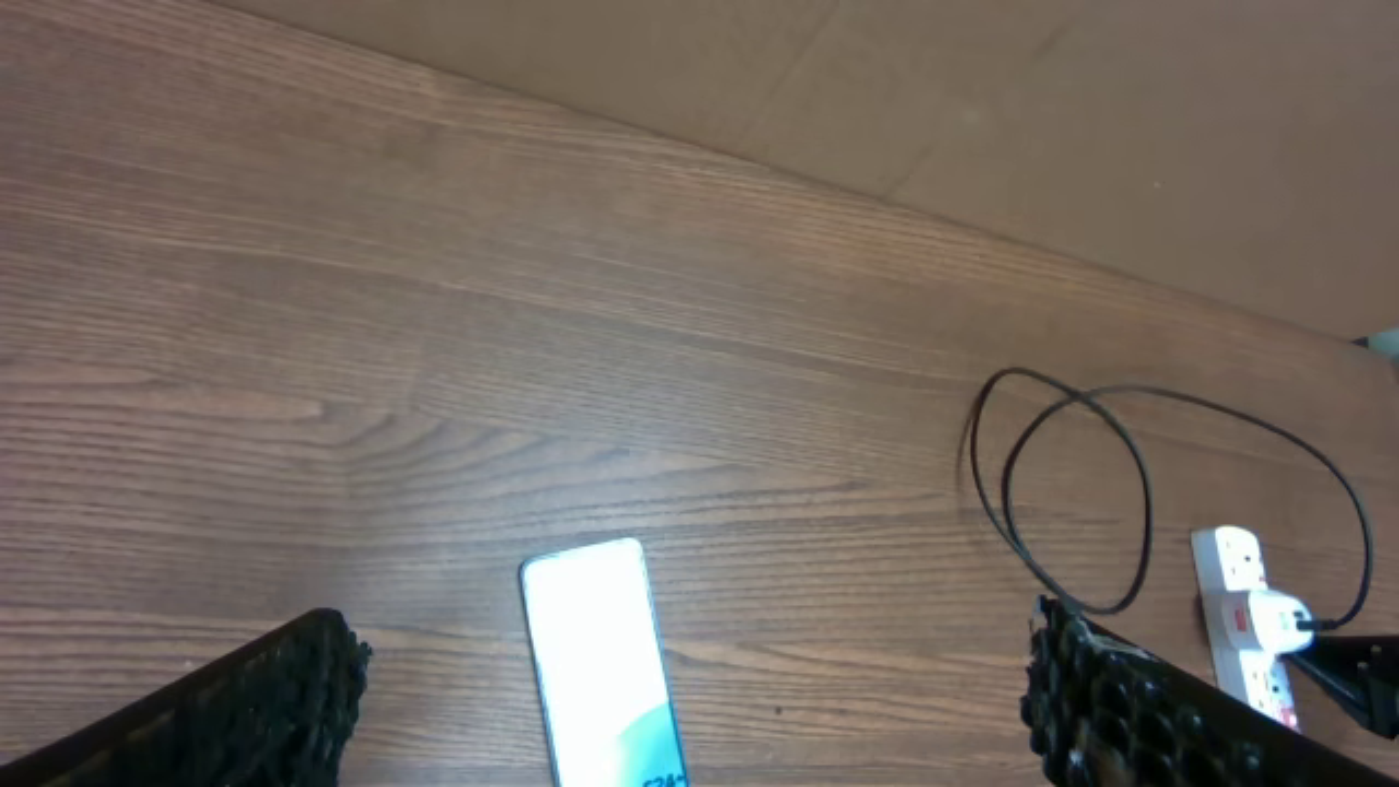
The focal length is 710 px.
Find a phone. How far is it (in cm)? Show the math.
Pixel: (591, 613)
Edge pixels: (541, 684), (661, 661)
Span in pixels = √((661 − 541)² + (684 − 661)²) = 122 px
Actual span ≈ 7.2 cm
Distance from the camera = focal length × actual span ÷ span in pixels = 710 × 7.2 ÷ 122 = 41.9 cm
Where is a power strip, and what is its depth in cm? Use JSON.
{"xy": [1251, 674], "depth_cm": 59.7}
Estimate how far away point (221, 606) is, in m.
0.370
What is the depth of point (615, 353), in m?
0.492
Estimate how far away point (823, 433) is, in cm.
53.5
